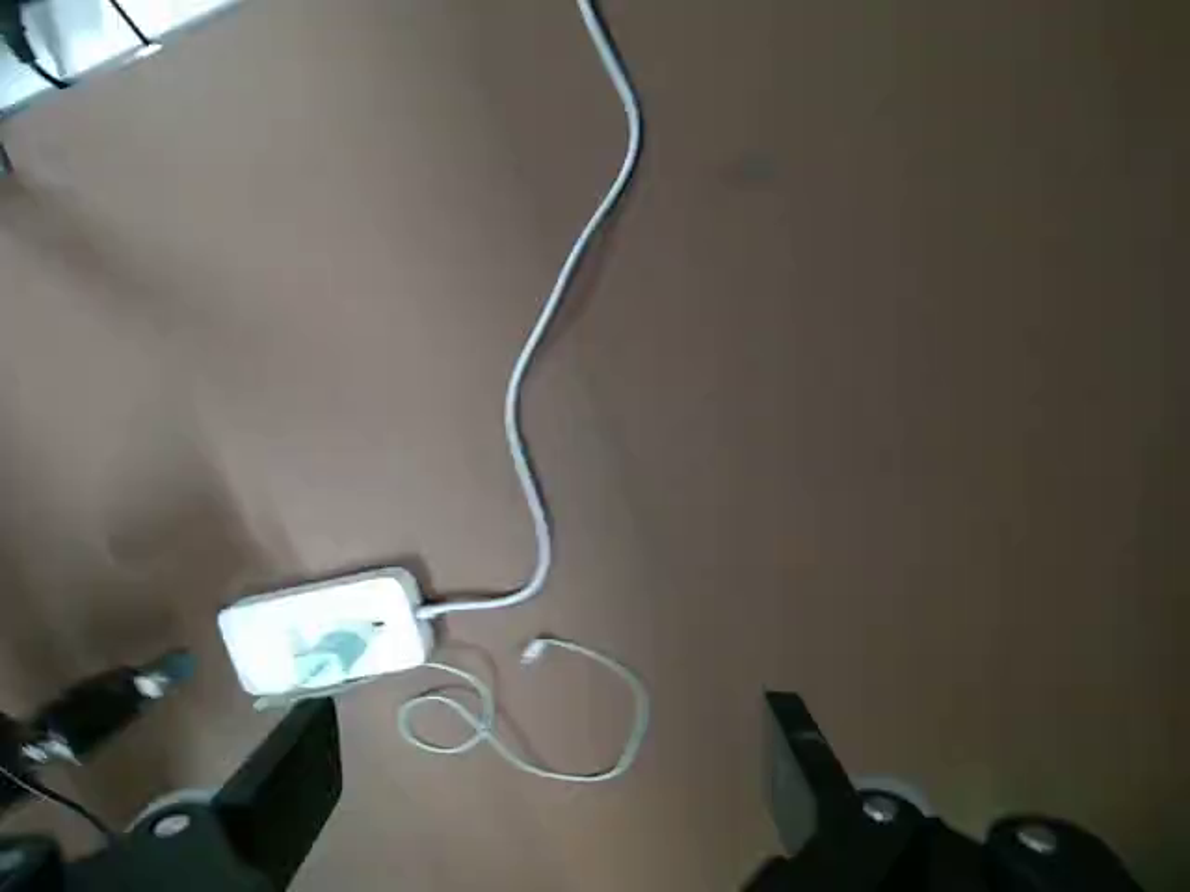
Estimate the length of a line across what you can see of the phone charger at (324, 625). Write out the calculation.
Actual size ~ 9.7 cm
Edges: (315, 582), (338, 685)
Apparent size = sqrt((338 - 315)**2 + (685 - 582)**2) = 106 px
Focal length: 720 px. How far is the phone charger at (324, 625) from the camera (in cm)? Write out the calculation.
Depth = focal length * actual size / apparent size = 720 * 9.7 / 106 = 65.9 cm
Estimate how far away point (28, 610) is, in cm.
69.9
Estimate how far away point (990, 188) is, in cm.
53.4
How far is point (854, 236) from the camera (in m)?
0.551
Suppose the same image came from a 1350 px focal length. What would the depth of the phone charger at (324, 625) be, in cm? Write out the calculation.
Depth = focal length * actual size / apparent size = 1350 * 9.7 / 106 = 123.5 cm
